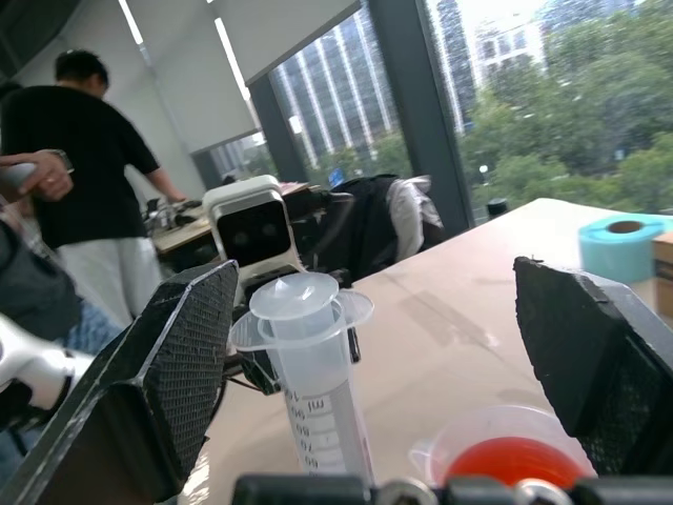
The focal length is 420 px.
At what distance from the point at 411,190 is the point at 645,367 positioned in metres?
0.978

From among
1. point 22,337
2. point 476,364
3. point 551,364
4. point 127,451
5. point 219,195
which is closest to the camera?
point 127,451

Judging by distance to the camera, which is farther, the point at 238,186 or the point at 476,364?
the point at 476,364

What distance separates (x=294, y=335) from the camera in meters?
0.182

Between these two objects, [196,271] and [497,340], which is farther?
[497,340]

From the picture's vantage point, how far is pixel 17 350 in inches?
11.99

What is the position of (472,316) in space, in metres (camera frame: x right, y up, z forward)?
(0.181, -0.081, 0.543)

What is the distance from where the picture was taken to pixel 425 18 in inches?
51.23

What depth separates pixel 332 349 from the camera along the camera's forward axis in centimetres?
19.0

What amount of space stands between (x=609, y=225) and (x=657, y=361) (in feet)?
1.778

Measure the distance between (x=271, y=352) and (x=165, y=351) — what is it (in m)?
0.127

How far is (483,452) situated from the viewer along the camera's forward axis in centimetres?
27.2

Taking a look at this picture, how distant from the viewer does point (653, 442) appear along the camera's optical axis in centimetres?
6.2

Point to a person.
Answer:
(84, 179)

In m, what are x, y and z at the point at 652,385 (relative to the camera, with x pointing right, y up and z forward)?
(0.046, -0.019, 0.060)

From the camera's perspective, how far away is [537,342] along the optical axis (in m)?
0.088

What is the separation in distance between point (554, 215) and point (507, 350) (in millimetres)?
388

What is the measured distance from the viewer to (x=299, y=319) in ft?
0.583
